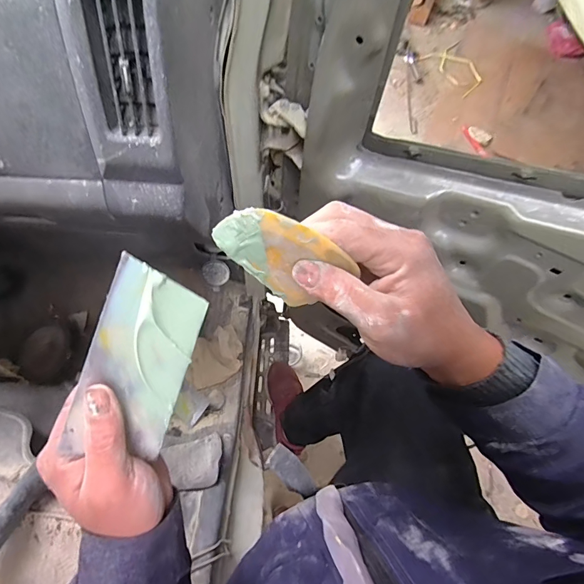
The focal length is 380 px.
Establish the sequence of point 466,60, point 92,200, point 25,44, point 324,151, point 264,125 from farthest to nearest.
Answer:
point 466,60, point 264,125, point 324,151, point 92,200, point 25,44

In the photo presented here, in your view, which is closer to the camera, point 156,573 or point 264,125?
point 156,573

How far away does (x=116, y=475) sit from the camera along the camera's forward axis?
225 millimetres

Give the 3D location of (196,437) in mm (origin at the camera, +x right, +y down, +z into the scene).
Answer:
(-206, 310, 759)

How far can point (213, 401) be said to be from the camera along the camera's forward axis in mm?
837

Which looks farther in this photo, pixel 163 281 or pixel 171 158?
pixel 171 158

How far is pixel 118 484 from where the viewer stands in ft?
0.737

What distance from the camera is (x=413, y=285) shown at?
25.3cm

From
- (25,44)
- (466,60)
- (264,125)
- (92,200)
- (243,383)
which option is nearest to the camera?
(25,44)

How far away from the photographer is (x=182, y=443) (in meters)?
0.742

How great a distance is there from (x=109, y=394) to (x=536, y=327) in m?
0.539

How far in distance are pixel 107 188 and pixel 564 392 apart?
1.488ft

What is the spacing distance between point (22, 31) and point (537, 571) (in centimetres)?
53.0

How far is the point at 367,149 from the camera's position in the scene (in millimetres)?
517

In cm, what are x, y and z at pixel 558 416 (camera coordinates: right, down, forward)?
(19.5, 9.5, 30.6)

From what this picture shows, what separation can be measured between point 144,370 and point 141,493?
0.275ft

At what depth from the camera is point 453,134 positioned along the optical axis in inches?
87.27

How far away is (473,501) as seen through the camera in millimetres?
554

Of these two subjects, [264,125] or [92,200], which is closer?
[92,200]

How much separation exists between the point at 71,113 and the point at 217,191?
0.747 ft

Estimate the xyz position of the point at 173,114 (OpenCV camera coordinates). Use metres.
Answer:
(-0.110, -0.159, 0.349)

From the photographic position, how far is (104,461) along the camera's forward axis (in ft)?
0.732

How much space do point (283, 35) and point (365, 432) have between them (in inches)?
23.75
